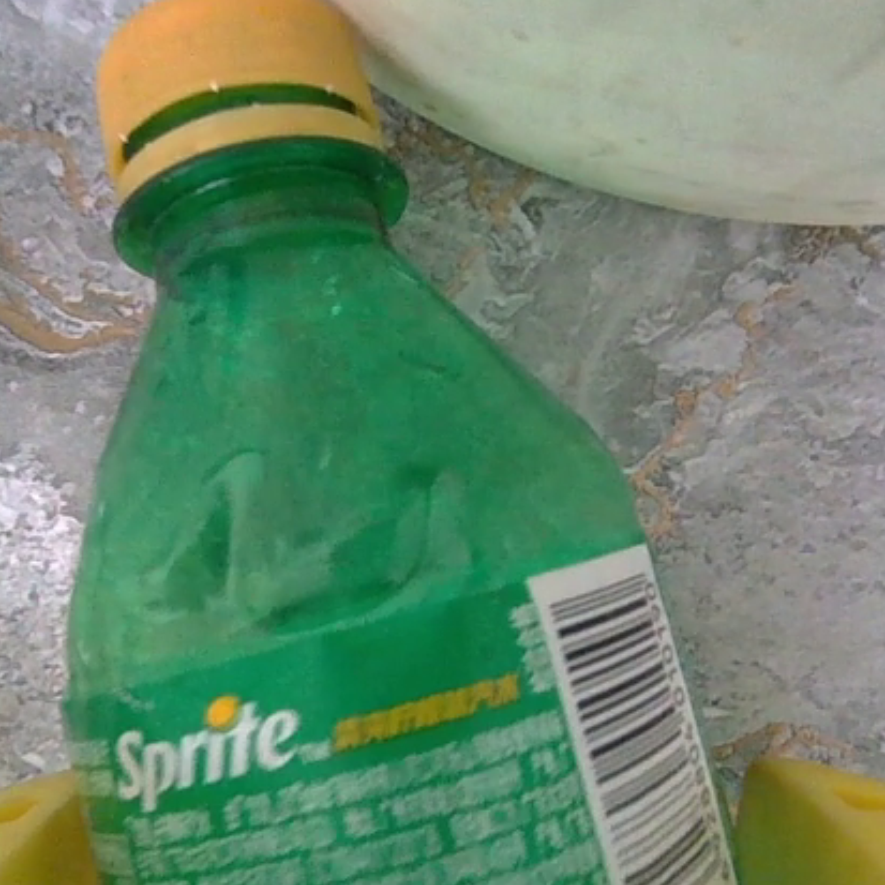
In image terms, which way, right or left, should the gripper shift to go from the yellow cap near <200, 41> over to the green bottle near <386, 748>?
Right
Which side of the yellow cap near <200, 41>, right or left, should a spoon go if it must sit between the yellow cap near <200, 41> and the green bottle near <386, 748> in the picture?
Right
Turn the image a quarter turn anticlockwise: which of the yellow cap near <200, 41> or the green bottle near <386, 748> is then nearer the right-hand edge?
The green bottle
